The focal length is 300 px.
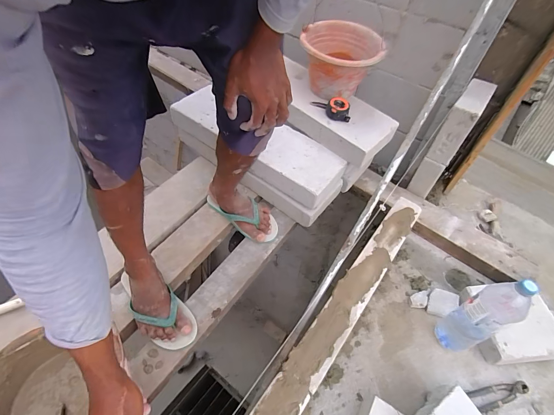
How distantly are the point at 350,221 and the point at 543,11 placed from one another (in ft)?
3.62

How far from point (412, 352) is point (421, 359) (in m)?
0.03

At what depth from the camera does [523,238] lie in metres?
1.05

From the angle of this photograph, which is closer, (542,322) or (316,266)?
(542,322)

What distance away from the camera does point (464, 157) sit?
1.10m

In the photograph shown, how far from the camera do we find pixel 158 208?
3.193 feet

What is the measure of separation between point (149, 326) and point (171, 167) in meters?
2.08

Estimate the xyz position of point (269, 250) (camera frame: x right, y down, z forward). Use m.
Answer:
(-0.022, 0.131, 0.915)

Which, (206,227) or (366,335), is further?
(206,227)

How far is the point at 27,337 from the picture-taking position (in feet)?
1.84

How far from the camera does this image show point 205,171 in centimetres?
105.0

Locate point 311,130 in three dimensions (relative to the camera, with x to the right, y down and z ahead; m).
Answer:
(0.113, -0.249, 0.972)

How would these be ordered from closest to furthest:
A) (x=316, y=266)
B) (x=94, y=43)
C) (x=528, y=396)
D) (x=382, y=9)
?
(x=94, y=43), (x=528, y=396), (x=382, y=9), (x=316, y=266)

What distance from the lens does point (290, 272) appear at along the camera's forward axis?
8.473ft

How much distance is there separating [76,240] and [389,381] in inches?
30.83

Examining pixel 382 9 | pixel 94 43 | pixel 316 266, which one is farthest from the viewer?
pixel 316 266

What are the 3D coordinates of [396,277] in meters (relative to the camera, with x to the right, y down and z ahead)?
(0.384, 0.223, 0.962)

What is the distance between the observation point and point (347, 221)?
1687mm

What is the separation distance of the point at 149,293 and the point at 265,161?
0.47m

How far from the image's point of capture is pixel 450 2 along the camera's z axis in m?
0.90

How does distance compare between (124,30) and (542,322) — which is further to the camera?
(542,322)

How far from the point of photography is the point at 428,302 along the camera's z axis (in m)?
0.90

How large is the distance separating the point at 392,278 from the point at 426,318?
0.14 meters
